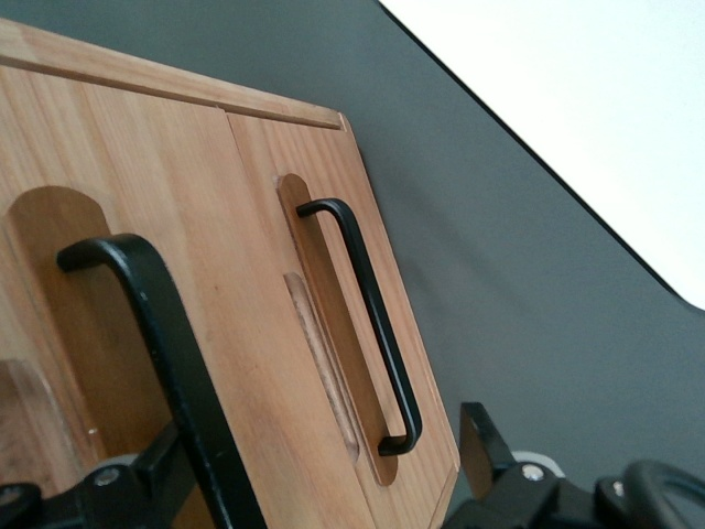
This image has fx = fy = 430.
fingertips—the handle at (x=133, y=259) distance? 8.5 cm
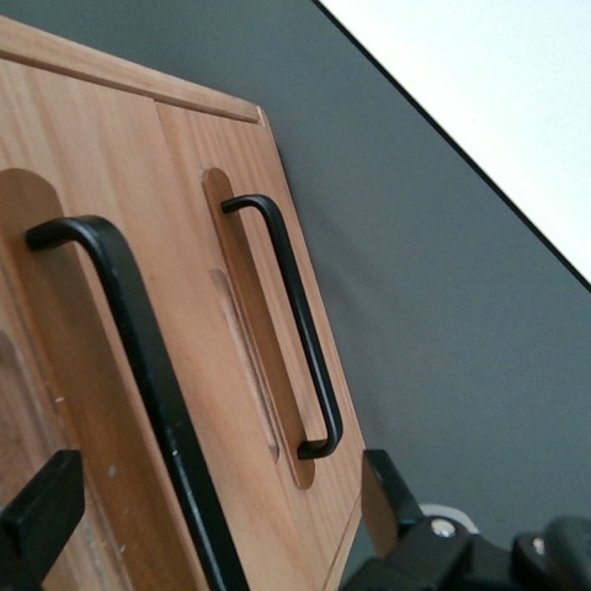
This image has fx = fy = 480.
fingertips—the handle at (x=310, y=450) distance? 14.3 cm
